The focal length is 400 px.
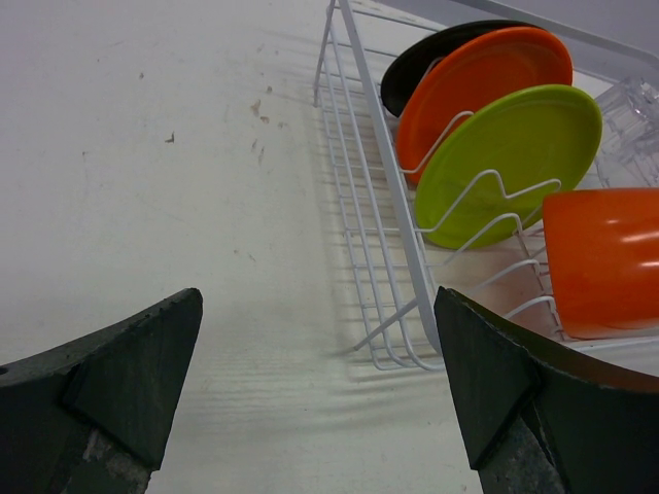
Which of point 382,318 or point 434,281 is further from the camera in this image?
point 434,281

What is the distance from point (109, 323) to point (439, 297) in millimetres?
193

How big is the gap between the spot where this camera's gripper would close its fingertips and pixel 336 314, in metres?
0.142

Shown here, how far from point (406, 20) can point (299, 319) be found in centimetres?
43.2

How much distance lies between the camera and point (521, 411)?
8.0 centimetres

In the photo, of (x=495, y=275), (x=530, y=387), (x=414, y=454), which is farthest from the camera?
(x=495, y=275)

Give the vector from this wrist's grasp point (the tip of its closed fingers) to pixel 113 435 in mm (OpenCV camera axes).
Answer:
(-44, 19, -55)

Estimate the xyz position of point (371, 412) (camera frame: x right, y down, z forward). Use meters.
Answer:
(0.023, 0.107, 0.265)

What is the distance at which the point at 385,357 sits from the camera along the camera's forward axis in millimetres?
286

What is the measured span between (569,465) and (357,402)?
0.688ft

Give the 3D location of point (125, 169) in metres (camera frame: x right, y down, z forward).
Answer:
(-0.149, -0.057, 0.281)

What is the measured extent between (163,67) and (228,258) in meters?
0.184

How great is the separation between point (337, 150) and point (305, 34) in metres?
0.157

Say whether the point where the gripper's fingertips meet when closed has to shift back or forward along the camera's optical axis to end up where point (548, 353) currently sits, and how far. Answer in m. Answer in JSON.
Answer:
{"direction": "back", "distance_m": 0.062}

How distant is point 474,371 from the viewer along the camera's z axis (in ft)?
0.353

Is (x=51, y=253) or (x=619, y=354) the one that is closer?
(x=51, y=253)

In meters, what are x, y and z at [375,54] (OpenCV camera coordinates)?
(0.045, -0.223, 0.454)

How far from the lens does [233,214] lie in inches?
11.65

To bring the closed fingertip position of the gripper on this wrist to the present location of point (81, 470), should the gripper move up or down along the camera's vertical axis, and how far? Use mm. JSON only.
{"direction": "down", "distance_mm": 22}

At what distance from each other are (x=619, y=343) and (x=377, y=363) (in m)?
0.254

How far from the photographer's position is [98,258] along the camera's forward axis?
0.248 metres

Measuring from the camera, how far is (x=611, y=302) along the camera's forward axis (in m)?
0.251

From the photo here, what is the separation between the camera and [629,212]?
25.4 cm

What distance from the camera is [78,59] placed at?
30.9cm

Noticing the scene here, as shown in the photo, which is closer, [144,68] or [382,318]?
[382,318]

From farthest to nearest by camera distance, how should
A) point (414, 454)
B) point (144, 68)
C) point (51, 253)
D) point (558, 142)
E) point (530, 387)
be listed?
point (144, 68) → point (558, 142) → point (414, 454) → point (51, 253) → point (530, 387)

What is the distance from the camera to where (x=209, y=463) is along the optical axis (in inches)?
8.66
